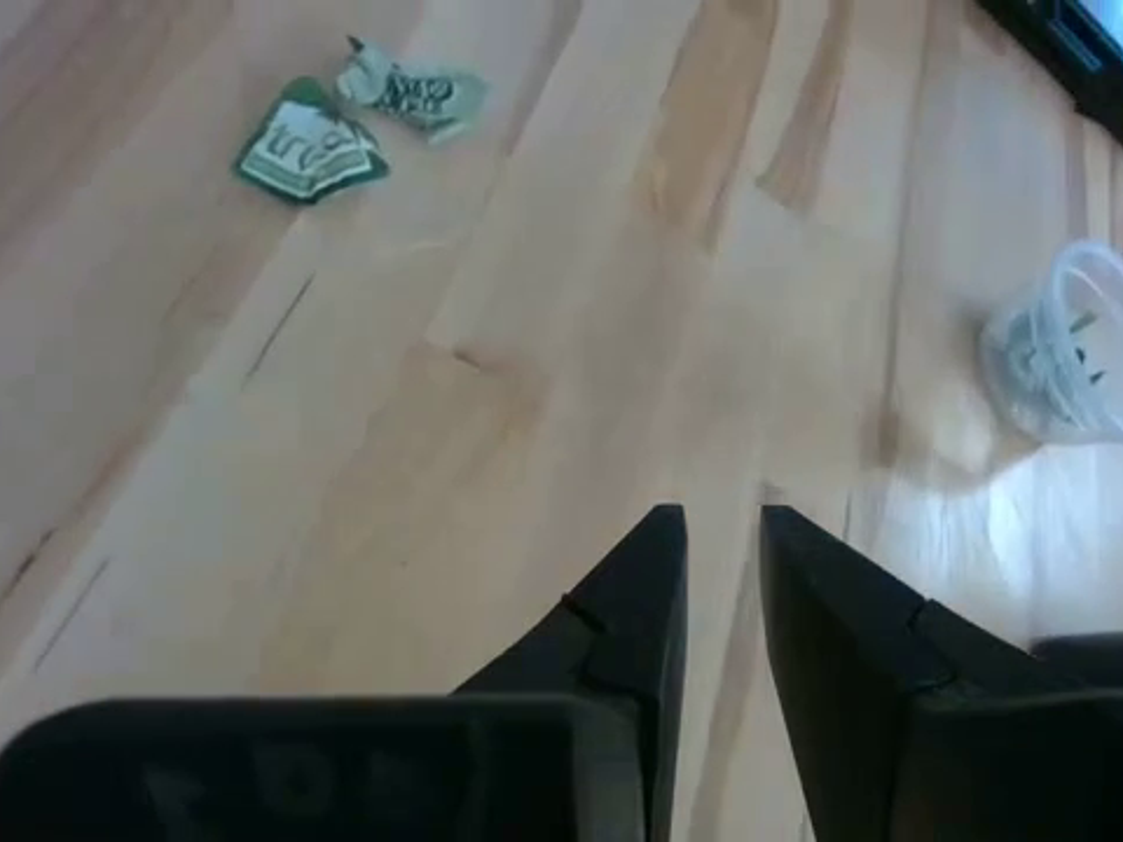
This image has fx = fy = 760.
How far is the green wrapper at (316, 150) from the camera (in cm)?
21.5
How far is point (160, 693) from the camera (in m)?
0.170
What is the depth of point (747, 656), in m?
0.259
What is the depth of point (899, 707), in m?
0.060
